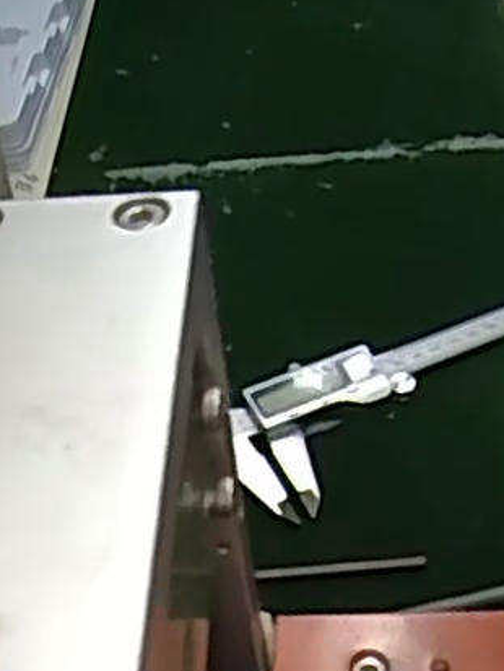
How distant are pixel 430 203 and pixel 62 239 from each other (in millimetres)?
454

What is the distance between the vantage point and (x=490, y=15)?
2.408 ft

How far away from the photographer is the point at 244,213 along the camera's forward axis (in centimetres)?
60.1

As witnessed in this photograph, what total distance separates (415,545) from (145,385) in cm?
29.1

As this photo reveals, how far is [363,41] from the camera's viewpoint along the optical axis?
2.437 ft

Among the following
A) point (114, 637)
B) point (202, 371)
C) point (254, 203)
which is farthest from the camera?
point (254, 203)

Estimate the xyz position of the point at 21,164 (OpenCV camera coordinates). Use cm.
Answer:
(-13.4, -10.0, 64.0)

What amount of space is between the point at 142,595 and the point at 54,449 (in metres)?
0.028

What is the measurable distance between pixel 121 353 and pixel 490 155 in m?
0.496

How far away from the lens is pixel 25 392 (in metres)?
0.162

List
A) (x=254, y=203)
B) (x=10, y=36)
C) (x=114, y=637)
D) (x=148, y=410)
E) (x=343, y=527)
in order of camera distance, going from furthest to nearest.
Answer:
1. (x=10, y=36)
2. (x=254, y=203)
3. (x=343, y=527)
4. (x=148, y=410)
5. (x=114, y=637)

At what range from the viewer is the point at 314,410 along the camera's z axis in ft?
1.557

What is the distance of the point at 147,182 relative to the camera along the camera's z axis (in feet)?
2.088

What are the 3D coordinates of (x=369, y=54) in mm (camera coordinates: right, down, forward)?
(79, -188, 727)

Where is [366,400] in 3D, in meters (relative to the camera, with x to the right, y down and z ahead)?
(0.049, 0.027, 0.480)

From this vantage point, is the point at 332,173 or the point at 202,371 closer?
the point at 202,371

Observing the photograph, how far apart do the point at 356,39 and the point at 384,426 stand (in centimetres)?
36.4

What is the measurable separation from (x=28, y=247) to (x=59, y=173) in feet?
1.547

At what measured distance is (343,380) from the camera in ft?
1.589

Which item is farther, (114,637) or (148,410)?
(148,410)

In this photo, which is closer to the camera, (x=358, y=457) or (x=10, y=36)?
(x=358, y=457)

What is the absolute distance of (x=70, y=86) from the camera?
72.0 centimetres

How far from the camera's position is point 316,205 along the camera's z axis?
23.93 inches
